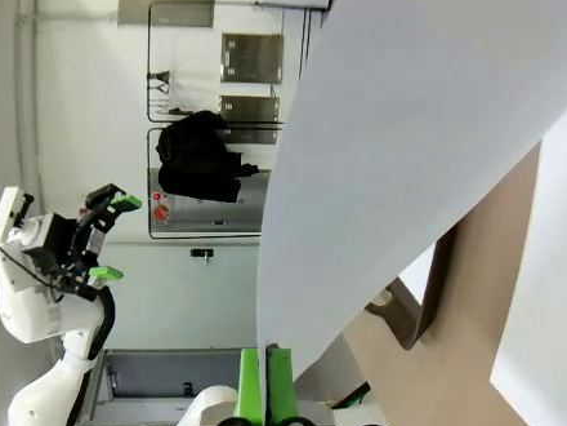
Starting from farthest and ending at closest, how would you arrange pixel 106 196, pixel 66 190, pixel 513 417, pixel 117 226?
pixel 117 226 → pixel 66 190 → pixel 106 196 → pixel 513 417

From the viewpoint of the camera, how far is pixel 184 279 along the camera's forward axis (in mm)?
4668

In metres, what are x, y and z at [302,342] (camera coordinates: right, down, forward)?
(0.006, 0.042, 0.149)

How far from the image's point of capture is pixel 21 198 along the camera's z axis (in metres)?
0.535

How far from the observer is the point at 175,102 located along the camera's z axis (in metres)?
3.980

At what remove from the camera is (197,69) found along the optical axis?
3910 mm

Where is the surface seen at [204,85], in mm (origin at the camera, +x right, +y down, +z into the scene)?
(-692, -1127, 3968)

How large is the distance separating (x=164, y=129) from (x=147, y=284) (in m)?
1.660

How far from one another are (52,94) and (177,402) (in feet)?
11.329

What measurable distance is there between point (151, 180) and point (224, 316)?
1665mm

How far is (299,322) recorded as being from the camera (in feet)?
0.472

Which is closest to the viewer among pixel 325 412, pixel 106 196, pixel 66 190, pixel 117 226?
pixel 106 196

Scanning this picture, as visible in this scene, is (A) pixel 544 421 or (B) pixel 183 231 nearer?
(A) pixel 544 421

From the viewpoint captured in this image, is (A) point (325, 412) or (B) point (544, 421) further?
(A) point (325, 412)

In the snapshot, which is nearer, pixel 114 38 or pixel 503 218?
pixel 503 218

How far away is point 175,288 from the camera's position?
4.678 m

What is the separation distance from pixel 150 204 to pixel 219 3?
1.972 metres

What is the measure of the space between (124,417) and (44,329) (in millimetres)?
4364

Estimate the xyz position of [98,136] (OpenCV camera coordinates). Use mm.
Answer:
(-1681, -716, 3983)

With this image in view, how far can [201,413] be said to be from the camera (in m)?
0.756

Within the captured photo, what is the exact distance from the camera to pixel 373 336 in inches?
24.94

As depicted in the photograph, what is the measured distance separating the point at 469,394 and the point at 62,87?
4248 mm

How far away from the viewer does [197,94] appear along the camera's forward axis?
13.078ft
